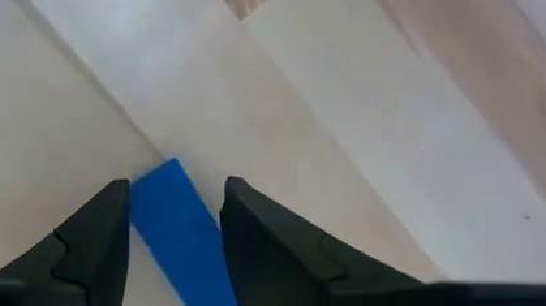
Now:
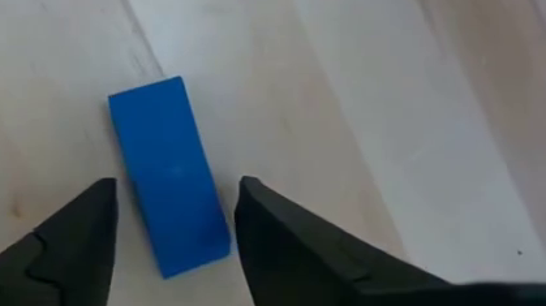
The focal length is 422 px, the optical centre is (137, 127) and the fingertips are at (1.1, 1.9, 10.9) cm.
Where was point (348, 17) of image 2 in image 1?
[316, 43]
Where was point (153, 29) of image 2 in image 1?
[138, 112]
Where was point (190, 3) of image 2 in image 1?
[168, 78]
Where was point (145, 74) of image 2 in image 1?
[143, 156]
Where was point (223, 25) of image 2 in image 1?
[202, 89]
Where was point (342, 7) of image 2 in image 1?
[308, 35]
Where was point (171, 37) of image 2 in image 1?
[158, 115]
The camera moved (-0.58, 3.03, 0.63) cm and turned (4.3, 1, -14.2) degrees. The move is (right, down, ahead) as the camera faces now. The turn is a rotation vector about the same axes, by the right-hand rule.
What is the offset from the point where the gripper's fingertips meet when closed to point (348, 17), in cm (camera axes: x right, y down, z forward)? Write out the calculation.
In image 1: (316, 43)
Lens distortion: small
With the camera's turn undone = (316, 43) rotated by (-4.3, -1, 14.2) degrees = (317, 120)
Disparity in y = 120 - 17 = 103 px
Pixels from centre = 120 - 127 = -7 px
Depth = (focal length * move down - pixels from centre * move ahead) / disparity = (422 * 3.03 - (-7) * 0.63) / 103 = (1278.66 - (-4.41)) / 103 = 1283.07 / 103 = 12.5 cm
Right of the camera = (x - centre x) * depth / focal length = (348 - 137) * 12.5 / 422 = 6.2 cm
Down from the camera = (y - centre y) * depth / focal length = (17 - 127) * 12.5 / 422 = -3.3 cm
From the fingertips = (right, down, depth) - fingertips = (6.2, -3.3, 12.5) - (1.1, 1.9, 10.9) = (5.1, -5.2, 1.6) cm
Between the fingers? no
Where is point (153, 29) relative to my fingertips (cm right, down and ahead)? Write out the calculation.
In image 1: (138, 112)
Lens distortion: small
With the camera's turn undone = (138, 112) rotated by (-4.3, -1, 14.2) degrees = (130, 143)
Disparity in y = 143 - 29 = 114 px
Pixels from centre = 143 - 127 = 16 px
Depth = (focal length * move down - pixels from centre * move ahead) / disparity = (422 * 3.03 - 16 * 0.63) / 114 = (1278.66 - 10.08) / 114 = 1268.58 / 114 = 11.1 cm
Right of the camera = (x - centre x) * depth / focal length = (153 - 137) * 11.1 / 422 = 0.4 cm
Down from the camera = (y - centre y) * depth / focal length = (29 - 127) * 11.1 / 422 = -2.6 cm
From the fingertips = (right, down, depth) - fingertips = (0.4, -2.6, 11.1) - (1.1, 1.9, 10.9) = (-0.7, -4.5, 0.2) cm
Between the fingers? no
